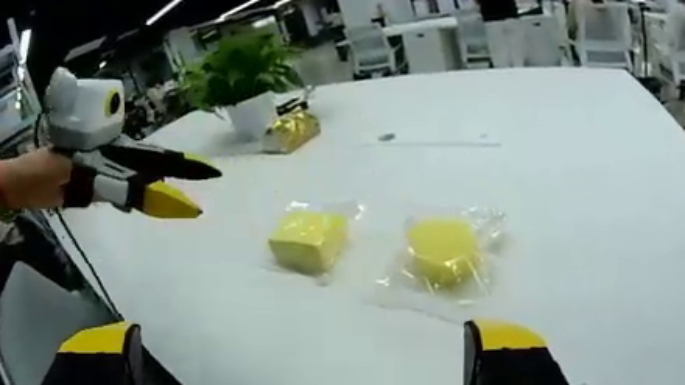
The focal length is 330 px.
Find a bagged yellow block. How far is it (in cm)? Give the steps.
Location: (307, 243)
Endpoints: (269, 239), (344, 245)
Span in the image = √((344 − 269)² + (245 − 239)²) = 75 px
Actual span ≈ 9.6 cm
Depth = focal length × actual span ÷ span in the image = 330 × 9.6 ÷ 75 = 42.2 cm
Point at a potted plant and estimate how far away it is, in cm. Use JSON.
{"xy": [238, 80], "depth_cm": 89.2}
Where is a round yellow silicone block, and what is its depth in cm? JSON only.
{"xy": [442, 242], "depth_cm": 31.5}
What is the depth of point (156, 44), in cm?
498.5
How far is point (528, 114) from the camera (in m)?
0.58
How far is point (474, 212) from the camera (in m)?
0.39
